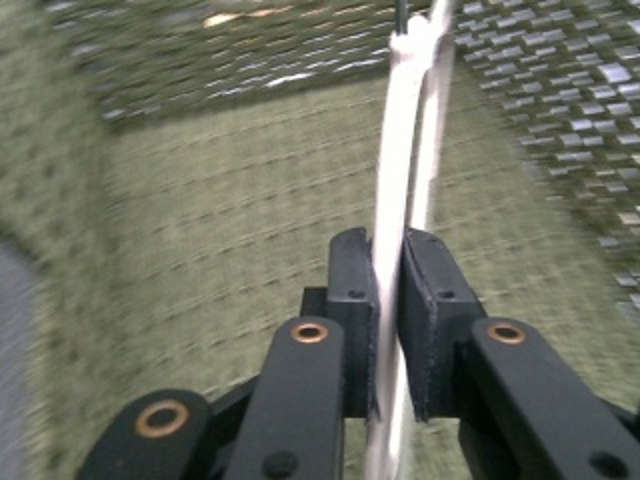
Looking at this photo, what's the depth of pixel (131, 81)? Answer: 26.3 cm
Distance of pixel (491, 365) from camera < 11 cm? Write 1 for yes and 0 for no. Answer: 1
Distance of pixel (191, 183) from the lens? Answer: 26.3 cm
For pixel (525, 327) and pixel (347, 39), whose distance to the camera is larger? Answer: Pixel (347, 39)
How far from the camera would you say pixel (3, 449) is? Answer: 12.1 cm
Say the depth of pixel (449, 409). Answer: 7.7 cm
